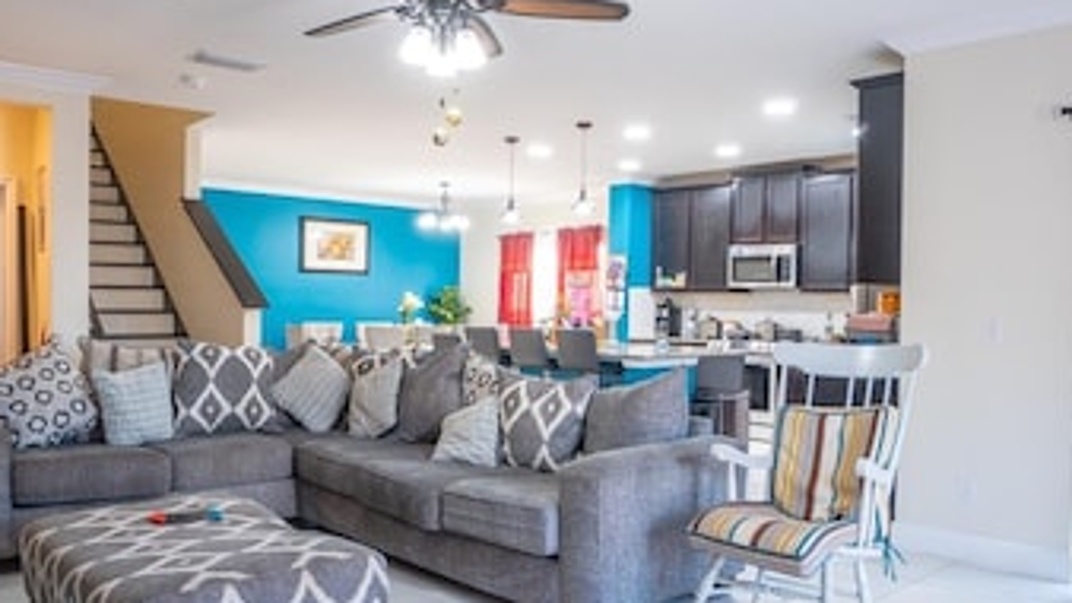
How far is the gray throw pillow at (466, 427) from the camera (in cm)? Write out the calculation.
Edges: (485, 397), (485, 466)
Actual size ≈ 31.0 cm
Apparent size = 466 - 397 = 69 px
Focal length ≈ 900 px
Distance from the camera = focal length × actual size / apparent size = 900 × 31.0 / 69 = 404.3 cm
